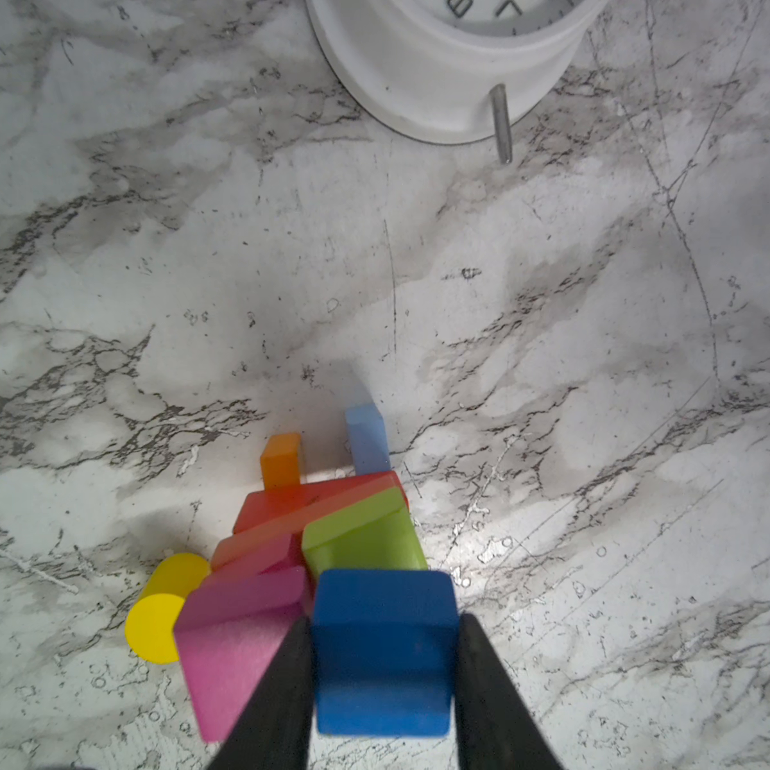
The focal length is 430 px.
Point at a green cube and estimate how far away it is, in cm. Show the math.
Position in the image: (363, 536)
Opposite edges: (306, 564), (413, 526)
Span in pixels = √((413 - 306)² + (564 - 526)²) = 114 px
Physical span ≈ 3.0 cm
Distance from the camera = focal length · physical span / span in pixels = 430 · 3.0 / 114 = 11.3 cm
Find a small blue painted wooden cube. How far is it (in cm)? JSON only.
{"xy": [384, 627], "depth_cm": 8.5}
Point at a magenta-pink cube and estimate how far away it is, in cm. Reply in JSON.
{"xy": [239, 616], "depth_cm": 9.9}
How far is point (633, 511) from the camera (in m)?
0.228
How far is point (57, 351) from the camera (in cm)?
18.1
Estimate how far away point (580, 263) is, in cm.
20.2
